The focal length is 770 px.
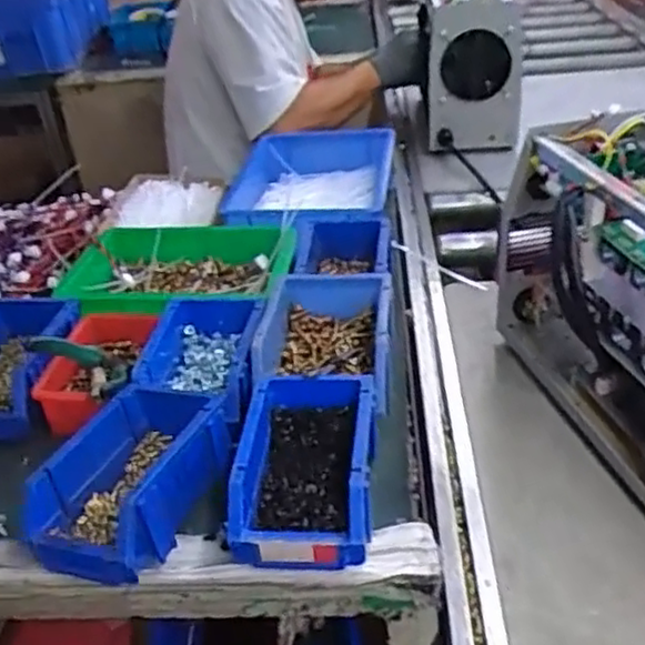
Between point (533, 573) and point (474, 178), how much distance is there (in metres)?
0.92

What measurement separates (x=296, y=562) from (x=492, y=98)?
1.03 meters

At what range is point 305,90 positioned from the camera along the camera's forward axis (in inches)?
58.68

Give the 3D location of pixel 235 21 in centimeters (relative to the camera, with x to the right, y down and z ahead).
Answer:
(-18.1, -63.0, 163.3)

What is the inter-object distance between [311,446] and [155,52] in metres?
2.03

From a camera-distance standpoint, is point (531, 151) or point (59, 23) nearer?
point (531, 151)

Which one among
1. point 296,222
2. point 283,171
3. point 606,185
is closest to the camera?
point 606,185

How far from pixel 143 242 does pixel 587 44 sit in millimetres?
1742

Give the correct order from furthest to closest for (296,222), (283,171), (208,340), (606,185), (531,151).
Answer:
1. (283,171)
2. (296,222)
3. (208,340)
4. (531,151)
5. (606,185)

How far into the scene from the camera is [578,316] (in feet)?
2.31

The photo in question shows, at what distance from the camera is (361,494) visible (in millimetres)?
549

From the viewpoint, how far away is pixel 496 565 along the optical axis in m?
0.59

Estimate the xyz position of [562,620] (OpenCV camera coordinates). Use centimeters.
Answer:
(16.9, 21.0, 54.1)

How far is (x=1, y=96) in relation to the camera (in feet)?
7.71

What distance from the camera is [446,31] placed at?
53.54 inches

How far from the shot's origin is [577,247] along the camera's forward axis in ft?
2.13

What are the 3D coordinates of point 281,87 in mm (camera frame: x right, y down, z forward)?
(-75, -432, 1430)

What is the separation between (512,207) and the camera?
0.77 metres

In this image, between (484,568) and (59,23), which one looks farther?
(59,23)

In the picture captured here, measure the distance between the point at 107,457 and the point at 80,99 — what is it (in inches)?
78.96

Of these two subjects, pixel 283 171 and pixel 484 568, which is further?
pixel 283 171

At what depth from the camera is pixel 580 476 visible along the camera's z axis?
65.6 cm

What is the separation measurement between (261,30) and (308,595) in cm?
136.5
